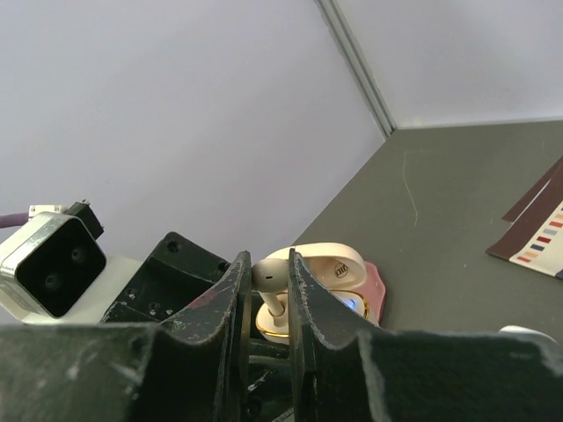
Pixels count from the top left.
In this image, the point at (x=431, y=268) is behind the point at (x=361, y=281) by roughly 343 mm.
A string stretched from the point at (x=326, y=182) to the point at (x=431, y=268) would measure 382 mm.
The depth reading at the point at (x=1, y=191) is 513 mm.
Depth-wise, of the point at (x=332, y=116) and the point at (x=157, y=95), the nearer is the point at (x=157, y=95).
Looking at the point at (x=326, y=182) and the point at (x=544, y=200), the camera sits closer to the point at (x=544, y=200).
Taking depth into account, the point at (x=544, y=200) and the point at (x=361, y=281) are 459 mm apart.
